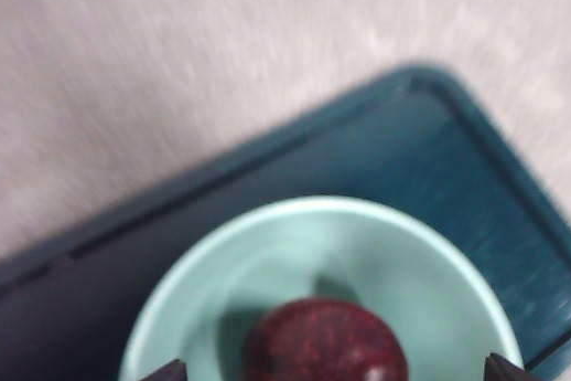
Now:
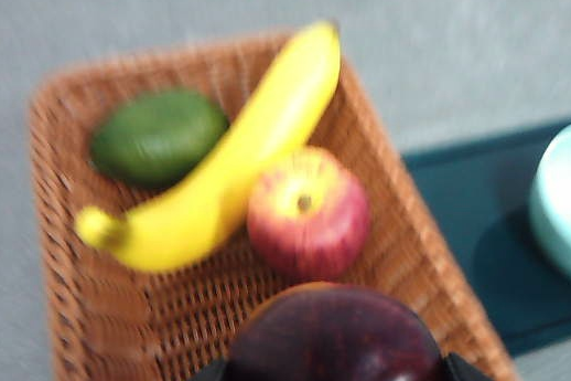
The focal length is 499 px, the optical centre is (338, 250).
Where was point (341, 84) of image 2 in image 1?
out of view
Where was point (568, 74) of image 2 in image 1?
[275, 29]
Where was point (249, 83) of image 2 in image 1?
out of view
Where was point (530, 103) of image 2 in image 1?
[207, 106]
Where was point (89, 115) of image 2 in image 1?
out of view
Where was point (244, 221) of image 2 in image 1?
out of view
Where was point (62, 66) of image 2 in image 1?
out of view
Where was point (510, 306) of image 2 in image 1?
out of view
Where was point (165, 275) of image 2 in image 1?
out of view
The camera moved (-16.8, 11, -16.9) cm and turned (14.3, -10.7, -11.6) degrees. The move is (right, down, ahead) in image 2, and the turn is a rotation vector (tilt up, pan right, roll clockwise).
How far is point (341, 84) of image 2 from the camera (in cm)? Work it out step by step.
Same point in image 1: out of view, so can't triangulate
Estimated depth ~ 32.5 cm
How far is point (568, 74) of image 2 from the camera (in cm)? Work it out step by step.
Same point in image 1: (275, 29)
Lens distortion: small
Corrected for the turn = (275, 29) rotated by (-14.3, 10.7, 11.6) degrees = (400, 167)
Parallax in x = 400 - 568 = -168 px
Pixels from centre = 400 - 338 = 62 px
Depth = (focal length * move right - pixels from centre * move ahead) / parallax = (499 * (-16.8) - 62 * (-16.9)) / (-168) = (-8383.2 - (-1047.8)) / (-168) = -7335.4 / (-168) = 43.7 cm
